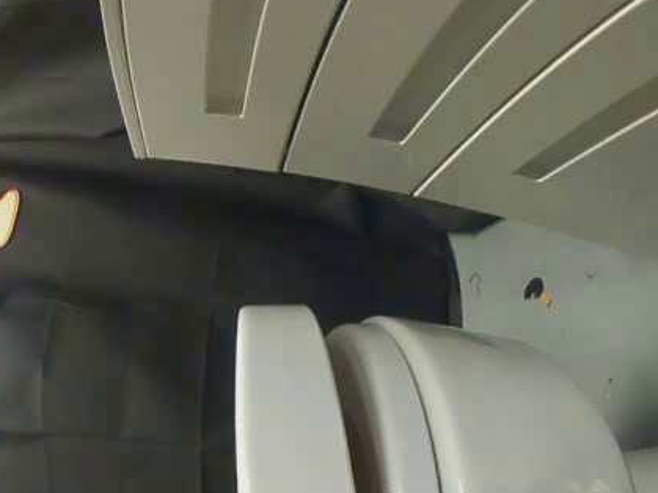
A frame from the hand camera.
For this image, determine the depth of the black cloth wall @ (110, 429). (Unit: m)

0.922 metres.

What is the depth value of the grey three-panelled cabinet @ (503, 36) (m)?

0.259 metres.

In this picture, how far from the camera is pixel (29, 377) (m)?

0.956 metres.

